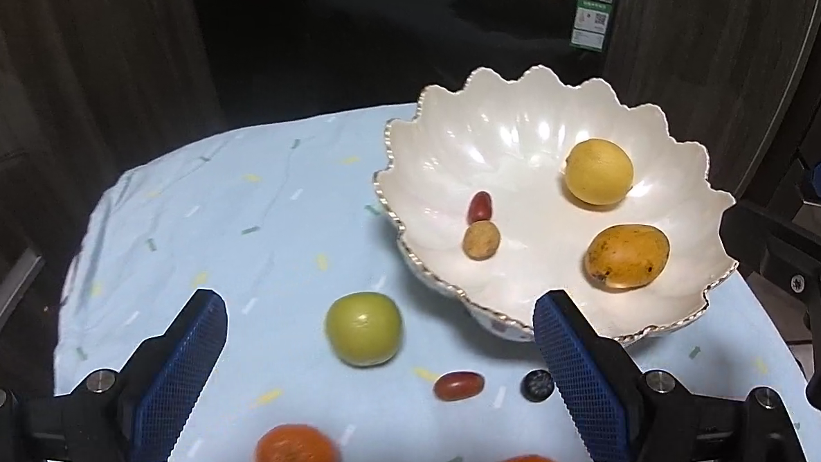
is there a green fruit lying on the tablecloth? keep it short Yes, there is
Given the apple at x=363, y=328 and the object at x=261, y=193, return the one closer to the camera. The apple.
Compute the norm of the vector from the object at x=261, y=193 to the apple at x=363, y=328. 18.4 centimeters.
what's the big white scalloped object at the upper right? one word Bowl
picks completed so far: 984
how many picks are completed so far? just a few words 984 picks
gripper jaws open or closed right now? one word Open
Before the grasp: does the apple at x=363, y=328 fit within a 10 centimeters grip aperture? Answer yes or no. Yes.
